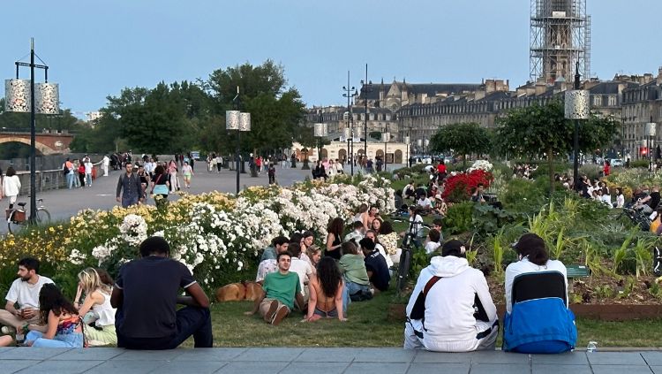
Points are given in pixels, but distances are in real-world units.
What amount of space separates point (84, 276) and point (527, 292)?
501 cm

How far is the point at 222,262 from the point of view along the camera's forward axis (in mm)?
16141

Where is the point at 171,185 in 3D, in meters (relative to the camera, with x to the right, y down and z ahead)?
(-5.74, -0.06, 41.72)

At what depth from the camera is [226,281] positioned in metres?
16.1

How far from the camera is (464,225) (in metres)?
21.6

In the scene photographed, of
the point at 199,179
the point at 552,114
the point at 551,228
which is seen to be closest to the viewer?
the point at 551,228

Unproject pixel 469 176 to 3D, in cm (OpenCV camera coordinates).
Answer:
(384, -29, 3219)

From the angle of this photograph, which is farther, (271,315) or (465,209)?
(465,209)

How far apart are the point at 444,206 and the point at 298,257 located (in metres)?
14.8

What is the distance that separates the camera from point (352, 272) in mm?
15031

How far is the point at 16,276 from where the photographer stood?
1498cm

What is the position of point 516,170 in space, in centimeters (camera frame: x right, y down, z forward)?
(830, -75, 5178)

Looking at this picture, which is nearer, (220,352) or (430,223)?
(220,352)

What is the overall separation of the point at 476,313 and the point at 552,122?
27415mm

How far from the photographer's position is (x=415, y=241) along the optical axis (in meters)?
18.8

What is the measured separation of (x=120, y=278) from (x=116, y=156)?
2642 inches

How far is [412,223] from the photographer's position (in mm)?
20844

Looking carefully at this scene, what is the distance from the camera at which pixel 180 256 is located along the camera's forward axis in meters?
14.8

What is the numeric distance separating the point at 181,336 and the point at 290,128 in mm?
64207

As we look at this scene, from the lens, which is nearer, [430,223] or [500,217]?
[500,217]

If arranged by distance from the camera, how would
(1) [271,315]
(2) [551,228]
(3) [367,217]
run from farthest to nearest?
(3) [367,217] → (2) [551,228] → (1) [271,315]

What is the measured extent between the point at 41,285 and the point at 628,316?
20.7ft

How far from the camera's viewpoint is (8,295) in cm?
1228
